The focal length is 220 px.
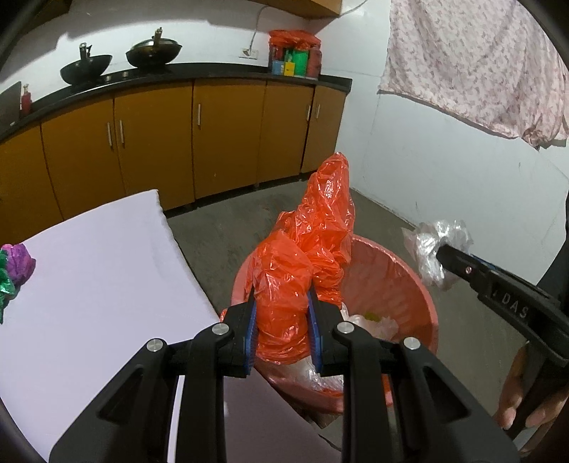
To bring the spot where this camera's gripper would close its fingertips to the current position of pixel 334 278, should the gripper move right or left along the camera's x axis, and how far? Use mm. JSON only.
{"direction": "right", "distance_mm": 29}

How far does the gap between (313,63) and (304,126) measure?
2.117 feet

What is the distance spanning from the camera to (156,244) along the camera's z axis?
0.259 metres

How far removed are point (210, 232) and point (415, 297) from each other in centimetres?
97.5

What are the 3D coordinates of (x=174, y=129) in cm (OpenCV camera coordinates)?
(-50.3, -47.3, 84.0)

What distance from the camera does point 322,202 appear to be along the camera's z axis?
0.135 m

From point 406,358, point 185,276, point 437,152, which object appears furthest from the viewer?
point 437,152

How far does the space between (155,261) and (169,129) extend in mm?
852

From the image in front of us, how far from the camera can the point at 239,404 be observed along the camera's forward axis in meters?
0.136

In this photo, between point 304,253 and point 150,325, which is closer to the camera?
point 304,253

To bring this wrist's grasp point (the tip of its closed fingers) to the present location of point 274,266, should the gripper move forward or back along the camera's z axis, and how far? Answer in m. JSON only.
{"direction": "back", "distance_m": 0.022}

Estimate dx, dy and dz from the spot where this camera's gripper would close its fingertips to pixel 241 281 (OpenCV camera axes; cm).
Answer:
(-4.9, 2.3, 11.4)

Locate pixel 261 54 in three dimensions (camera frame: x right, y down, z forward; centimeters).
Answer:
(-17.2, -139.5, 130.0)

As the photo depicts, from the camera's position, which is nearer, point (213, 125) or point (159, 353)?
point (159, 353)

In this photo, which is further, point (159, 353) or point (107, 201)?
point (107, 201)

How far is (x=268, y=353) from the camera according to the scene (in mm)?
99

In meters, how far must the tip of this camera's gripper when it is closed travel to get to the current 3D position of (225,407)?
0.119

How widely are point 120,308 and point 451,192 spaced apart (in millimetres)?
1542

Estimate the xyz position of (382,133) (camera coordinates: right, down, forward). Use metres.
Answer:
(0.683, -0.680, 1.289)

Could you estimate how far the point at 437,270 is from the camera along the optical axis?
143 millimetres

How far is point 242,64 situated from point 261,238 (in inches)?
51.96

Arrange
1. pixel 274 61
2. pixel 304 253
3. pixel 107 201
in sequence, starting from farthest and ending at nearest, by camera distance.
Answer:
pixel 274 61, pixel 107 201, pixel 304 253

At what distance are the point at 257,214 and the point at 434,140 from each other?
1.191 meters

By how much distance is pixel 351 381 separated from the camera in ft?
0.162

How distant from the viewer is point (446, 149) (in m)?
0.985

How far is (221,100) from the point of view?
2.948 ft

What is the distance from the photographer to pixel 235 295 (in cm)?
23.1
